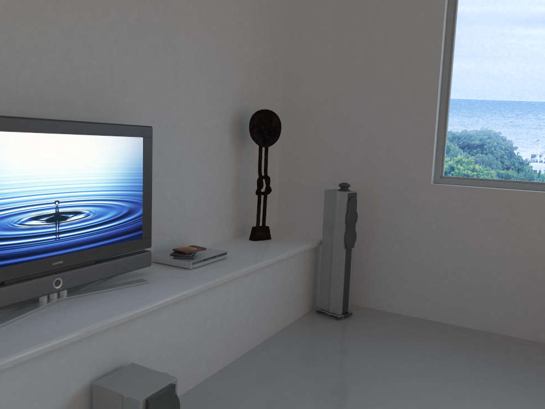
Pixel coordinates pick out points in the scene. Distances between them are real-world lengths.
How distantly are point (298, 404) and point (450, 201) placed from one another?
2235 mm

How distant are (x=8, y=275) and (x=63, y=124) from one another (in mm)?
761

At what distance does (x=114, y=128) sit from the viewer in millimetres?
2742

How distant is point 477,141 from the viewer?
13.6 ft

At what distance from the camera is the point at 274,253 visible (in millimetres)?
3819

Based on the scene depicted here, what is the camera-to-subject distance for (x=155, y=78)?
10.9ft

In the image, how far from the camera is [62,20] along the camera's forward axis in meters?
2.67

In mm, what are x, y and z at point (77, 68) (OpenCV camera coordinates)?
(-1097, -763, 2777)

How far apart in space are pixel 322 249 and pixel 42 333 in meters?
2.65

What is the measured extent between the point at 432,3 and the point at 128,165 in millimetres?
2894

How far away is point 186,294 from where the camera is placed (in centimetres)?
278

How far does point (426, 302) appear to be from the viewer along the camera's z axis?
4.36m

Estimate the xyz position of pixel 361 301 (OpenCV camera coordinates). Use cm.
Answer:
(84, 92, 465)

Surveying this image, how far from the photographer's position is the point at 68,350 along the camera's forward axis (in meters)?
2.17

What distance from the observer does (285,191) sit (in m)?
4.95

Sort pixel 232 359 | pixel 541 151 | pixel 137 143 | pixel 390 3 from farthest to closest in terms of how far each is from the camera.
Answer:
pixel 390 3
pixel 541 151
pixel 232 359
pixel 137 143

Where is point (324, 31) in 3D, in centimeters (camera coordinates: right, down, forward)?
(48, -161, 460)

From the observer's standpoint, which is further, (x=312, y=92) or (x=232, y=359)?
(x=312, y=92)

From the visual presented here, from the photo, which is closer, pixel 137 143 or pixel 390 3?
pixel 137 143

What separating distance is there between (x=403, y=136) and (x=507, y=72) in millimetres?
952

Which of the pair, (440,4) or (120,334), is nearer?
(120,334)

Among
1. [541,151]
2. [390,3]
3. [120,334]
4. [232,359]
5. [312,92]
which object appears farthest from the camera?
[312,92]

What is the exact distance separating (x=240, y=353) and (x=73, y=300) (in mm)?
1336
